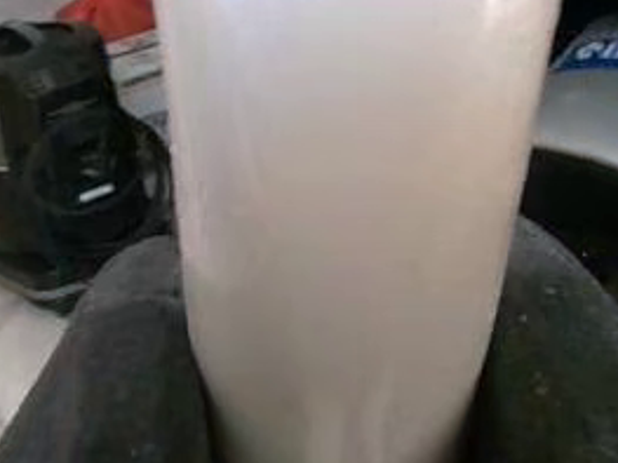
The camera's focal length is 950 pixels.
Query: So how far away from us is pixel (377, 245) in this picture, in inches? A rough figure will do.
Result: about 2 in
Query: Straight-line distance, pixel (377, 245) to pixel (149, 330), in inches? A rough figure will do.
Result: about 1 in
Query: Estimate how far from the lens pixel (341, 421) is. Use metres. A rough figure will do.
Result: about 0.07 m
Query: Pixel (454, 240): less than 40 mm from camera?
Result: no
